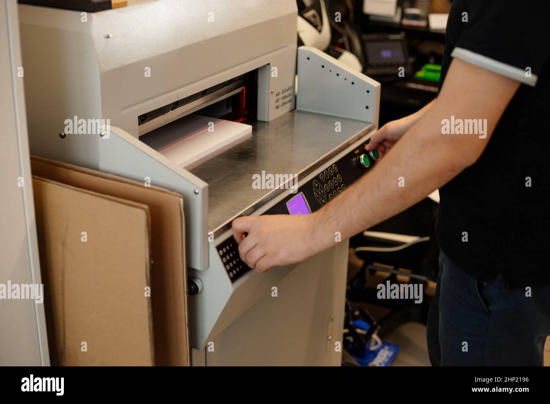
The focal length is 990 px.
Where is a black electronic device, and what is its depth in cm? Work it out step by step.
Position in the image: (386, 54)
Edges: (363, 44), (410, 65)
Span in pixels = sqrt((410 - 363)^2 + (65 - 44)^2) = 51 px
True span ≈ 22.2 cm
Depth = focal length * true span / span in pixels = 990 * 22.2 / 51 = 430.9 cm
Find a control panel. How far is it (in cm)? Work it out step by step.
Position in the image: (306, 200)
Edges: (223, 263), (375, 151)
Span in pixels = sqrt((375 - 223)^2 + (263 - 151)^2) = 189 px
True span ≈ 47.5 cm
Depth = focal length * true span / span in pixels = 990 * 47.5 / 189 = 248.8 cm
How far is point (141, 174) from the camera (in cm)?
219.0
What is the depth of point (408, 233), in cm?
343.6
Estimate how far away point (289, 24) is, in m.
2.791
